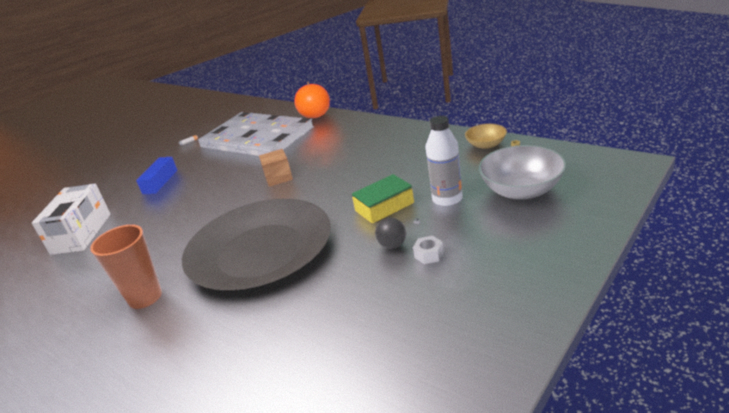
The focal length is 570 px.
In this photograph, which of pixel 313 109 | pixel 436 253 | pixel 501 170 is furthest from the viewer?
pixel 313 109

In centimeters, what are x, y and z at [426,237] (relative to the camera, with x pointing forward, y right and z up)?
(86.2, 9.4, -4.8)

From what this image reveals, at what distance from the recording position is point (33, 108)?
1.854m

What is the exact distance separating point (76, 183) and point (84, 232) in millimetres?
301

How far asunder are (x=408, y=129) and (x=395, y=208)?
326mm

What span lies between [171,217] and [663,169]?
34.73 inches

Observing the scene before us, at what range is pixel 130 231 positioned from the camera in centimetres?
86.3

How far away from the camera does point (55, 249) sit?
1.042 m

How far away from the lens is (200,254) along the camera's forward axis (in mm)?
941

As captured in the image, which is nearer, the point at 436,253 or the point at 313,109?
the point at 436,253

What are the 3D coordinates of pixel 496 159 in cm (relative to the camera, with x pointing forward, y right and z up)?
(99.8, 23.1, 8.2)

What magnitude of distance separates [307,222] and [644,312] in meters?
1.033

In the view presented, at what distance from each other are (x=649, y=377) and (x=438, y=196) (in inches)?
31.13

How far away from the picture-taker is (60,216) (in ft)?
3.324

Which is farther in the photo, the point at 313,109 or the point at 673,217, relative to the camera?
the point at 673,217

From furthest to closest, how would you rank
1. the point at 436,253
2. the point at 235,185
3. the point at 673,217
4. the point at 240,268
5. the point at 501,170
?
the point at 673,217, the point at 235,185, the point at 501,170, the point at 240,268, the point at 436,253

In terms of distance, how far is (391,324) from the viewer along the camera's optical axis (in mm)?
749

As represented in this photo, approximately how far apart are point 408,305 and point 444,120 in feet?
1.015

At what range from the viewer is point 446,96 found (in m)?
2.888

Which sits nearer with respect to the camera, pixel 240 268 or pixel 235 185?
pixel 240 268

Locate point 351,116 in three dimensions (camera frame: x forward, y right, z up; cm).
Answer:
(135.6, -3.2, 21.4)

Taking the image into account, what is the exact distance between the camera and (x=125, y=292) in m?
0.847

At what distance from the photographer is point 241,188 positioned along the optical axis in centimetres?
114.1
